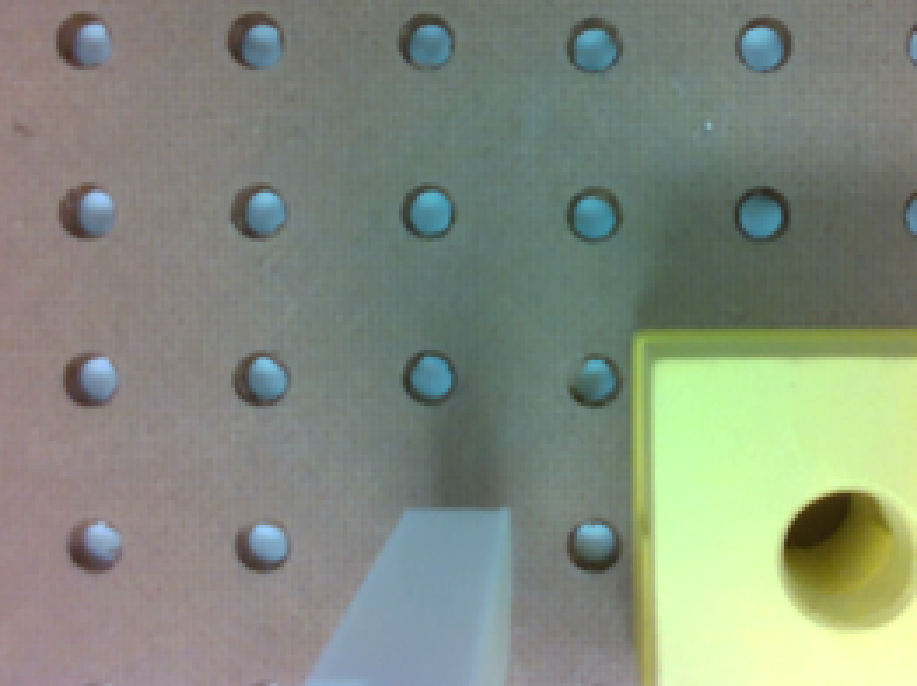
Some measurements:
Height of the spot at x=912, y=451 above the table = 0.031 m.
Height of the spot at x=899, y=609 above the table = 0.030 m.
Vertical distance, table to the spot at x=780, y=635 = 0.031 m.
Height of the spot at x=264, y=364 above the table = 0.000 m.
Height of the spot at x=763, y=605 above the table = 0.031 m.
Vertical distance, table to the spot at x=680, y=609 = 0.031 m.
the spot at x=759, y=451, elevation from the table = 0.031 m.
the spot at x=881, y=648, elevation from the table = 0.031 m.
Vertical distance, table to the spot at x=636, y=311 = 0.000 m.
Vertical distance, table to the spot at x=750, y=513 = 0.031 m.
